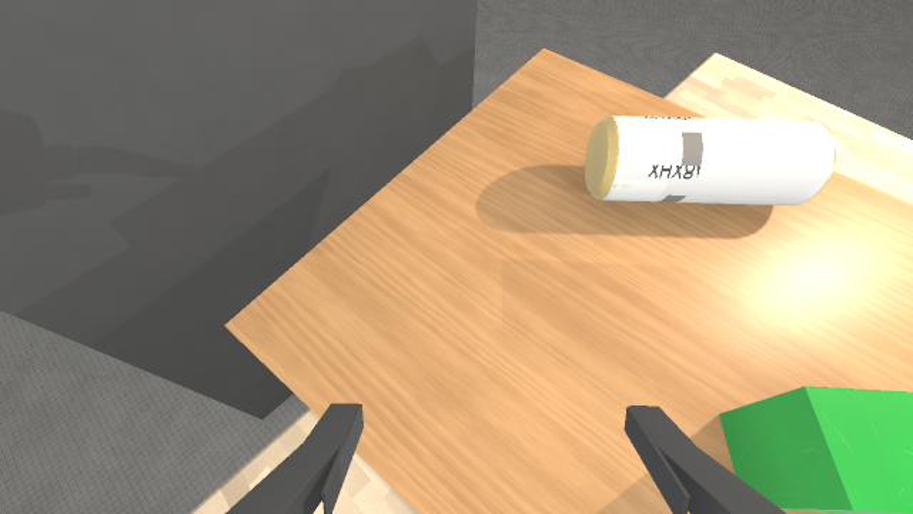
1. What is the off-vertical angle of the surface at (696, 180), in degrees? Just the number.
19
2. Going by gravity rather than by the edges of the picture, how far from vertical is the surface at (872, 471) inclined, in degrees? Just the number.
90
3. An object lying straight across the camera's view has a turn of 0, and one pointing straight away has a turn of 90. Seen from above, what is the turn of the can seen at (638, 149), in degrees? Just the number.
2
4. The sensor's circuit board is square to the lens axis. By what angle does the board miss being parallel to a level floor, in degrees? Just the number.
31
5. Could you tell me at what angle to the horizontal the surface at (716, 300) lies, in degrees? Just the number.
0
